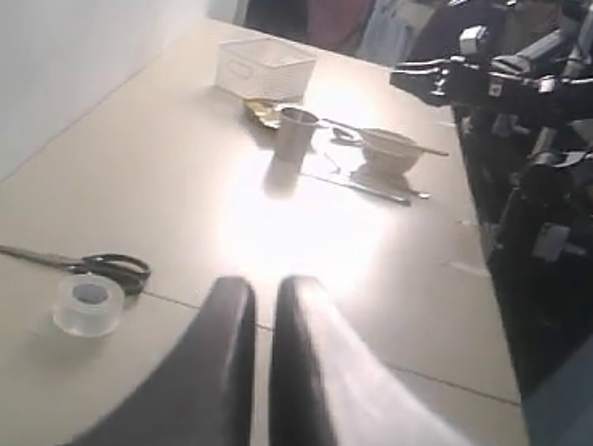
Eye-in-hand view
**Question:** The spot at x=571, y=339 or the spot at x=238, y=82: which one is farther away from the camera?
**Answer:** The spot at x=238, y=82.

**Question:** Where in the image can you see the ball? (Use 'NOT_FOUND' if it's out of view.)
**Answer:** NOT_FOUND

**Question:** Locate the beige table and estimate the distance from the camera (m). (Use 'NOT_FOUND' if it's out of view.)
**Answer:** x=167, y=206, 1.14 metres

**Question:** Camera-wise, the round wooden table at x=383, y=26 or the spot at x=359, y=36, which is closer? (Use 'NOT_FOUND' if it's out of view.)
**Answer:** NOT_FOUND

